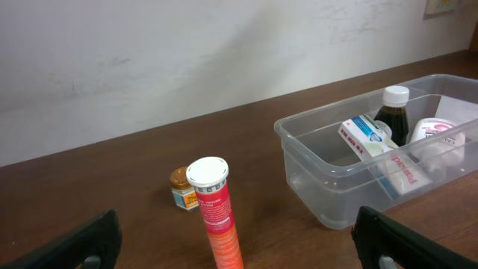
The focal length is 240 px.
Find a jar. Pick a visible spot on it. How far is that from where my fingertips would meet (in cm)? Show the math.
Where the fingertips would meet: pixel (237, 220), depth ≈ 9.5 cm
Jar: pixel (183, 190), depth ≈ 33.2 cm
Ahead = object depth - fingertip depth = 33.2 - 9.5 = 23.7 cm
Right of the fingertips ≈ -7.6 cm
Down from the fingertips ≈ 4.2 cm
Distance = √(ahead² + right² + down²) = √(23.7² + (-7.6)² + 4.2²) = 25.2 cm
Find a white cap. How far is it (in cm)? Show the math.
Pixel: (397, 93)
Edge pixels: (396, 86), (396, 107)
Span in pixels = 107 - 86 = 21 px
True span ≈ 2.9 cm
Depth = focal length · true span / span in pixels = 240 · 2.9 / 21 = 33.1 cm
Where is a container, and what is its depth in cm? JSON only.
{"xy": [334, 183], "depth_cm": 24.6}
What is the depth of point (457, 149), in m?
0.29
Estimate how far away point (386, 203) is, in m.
0.29
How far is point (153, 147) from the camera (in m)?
0.53
